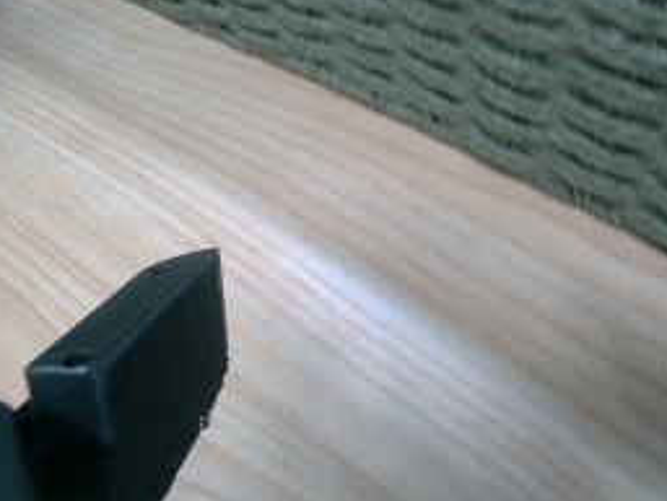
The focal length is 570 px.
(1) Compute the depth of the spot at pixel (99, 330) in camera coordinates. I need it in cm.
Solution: 7.1
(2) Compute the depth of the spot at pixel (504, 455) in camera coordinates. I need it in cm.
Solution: 12.0
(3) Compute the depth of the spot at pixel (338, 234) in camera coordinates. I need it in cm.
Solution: 16.3
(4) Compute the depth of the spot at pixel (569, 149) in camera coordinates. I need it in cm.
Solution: 13.9
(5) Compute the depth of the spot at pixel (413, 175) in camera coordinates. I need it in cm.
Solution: 17.2
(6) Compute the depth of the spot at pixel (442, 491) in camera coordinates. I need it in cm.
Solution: 11.8
